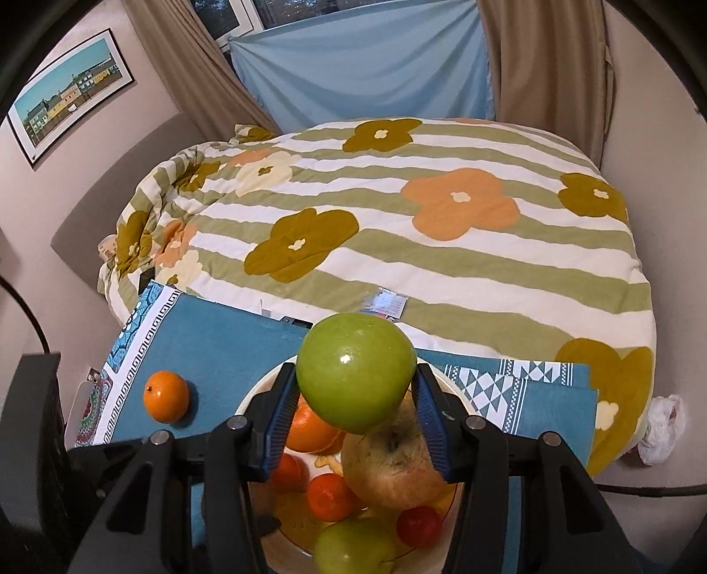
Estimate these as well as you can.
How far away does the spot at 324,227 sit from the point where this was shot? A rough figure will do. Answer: 628 mm.
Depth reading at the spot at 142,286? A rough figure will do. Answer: 755 mm.
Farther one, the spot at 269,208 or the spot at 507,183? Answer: The spot at 269,208.
